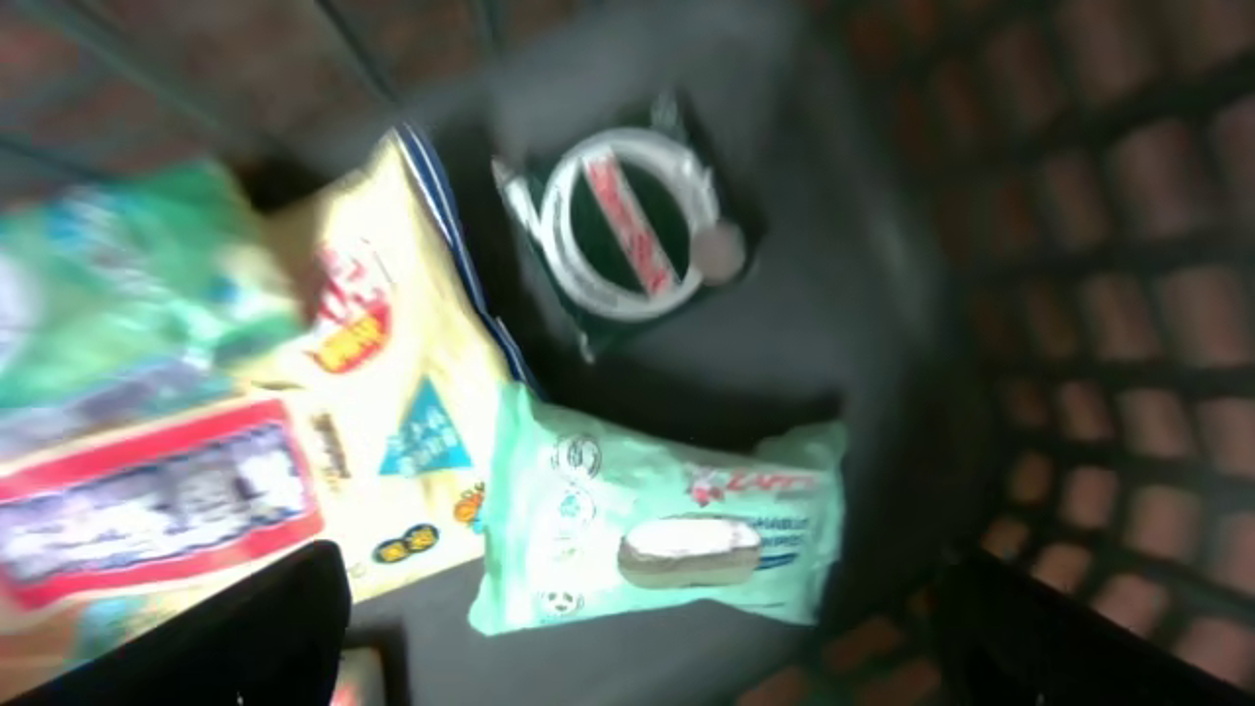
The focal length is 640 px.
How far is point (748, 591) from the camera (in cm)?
20.4
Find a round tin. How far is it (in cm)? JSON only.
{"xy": [618, 216], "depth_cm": 19.6}
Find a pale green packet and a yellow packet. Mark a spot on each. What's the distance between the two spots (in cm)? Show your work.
Pale green packet: at (667, 530), depth ~ 19.3 cm
Yellow packet: at (402, 393), depth ~ 18.4 cm
Difference across the image ~ 8.8 cm
Depth difference = 19.3 - 18.4 = 0.9 cm
Total distance = sqrt(difference across the image**2 + depth difference**2) = sqrt(8.8**2 + 0.9**2) = 8.8 cm
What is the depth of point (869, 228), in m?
0.229
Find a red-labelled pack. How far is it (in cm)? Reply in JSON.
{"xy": [136, 499], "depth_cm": 16.3}
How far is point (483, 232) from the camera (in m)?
0.208
